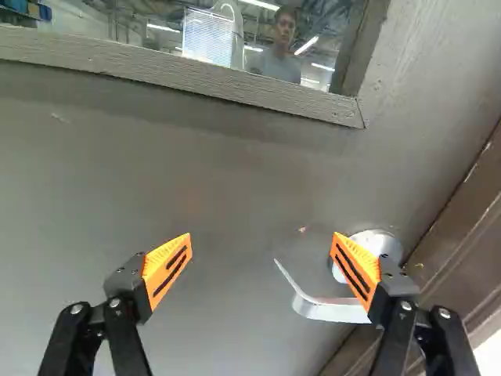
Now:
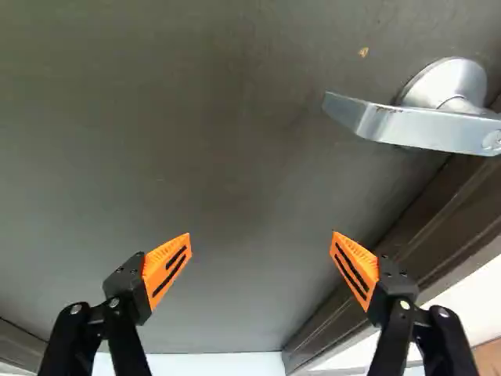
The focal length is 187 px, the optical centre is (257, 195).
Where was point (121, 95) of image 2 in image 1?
[111, 250]
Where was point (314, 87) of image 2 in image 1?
[267, 247]
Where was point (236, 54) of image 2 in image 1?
[206, 230]
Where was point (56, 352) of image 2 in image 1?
on the gripper
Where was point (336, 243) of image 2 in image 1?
on the gripper
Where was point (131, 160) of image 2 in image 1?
hidden
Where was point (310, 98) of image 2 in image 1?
[265, 253]
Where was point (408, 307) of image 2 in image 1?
on the gripper
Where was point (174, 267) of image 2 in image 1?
on the gripper
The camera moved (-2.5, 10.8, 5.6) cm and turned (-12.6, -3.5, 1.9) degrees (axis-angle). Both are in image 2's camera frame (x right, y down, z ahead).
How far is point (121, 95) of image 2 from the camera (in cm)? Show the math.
Same point in image 1: (111, 250)
Lens distortion: small
Corrected for the turn = (111, 250) rotated by (12.6, 3.5, -1.9) degrees = (135, 210)
Disparity in y = 210 − 95 = 115 px
Pixels from centre = 210 − 195 = 15 px
Depth = (focal length × move down − pixels from centre × move ahead) ÷ disparity = (187 × 10.8 − 15 × 5.6) ÷ 115 = (2019.6 − 84) ÷ 115 = 1935.6 ÷ 115 = 16.8 cm
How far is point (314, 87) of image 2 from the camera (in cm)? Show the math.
Same point in image 1: (267, 247)
Lens distortion: small
Corrected for the turn = (267, 247) rotated by (12.6, 3.5, -1.9) degrees = (279, 204)
Disparity in y = 204 − 87 = 117 px
Pixels from centre = 204 − 195 = 9 px
Depth = (focal length × move down − pixels from centre × move ahead) ÷ disparity = (187 × 10.8 − 9 × 5.6) ÷ 117 = (2019.6 − 50.4) ÷ 117 = 1969.2 ÷ 117 = 16.8 cm
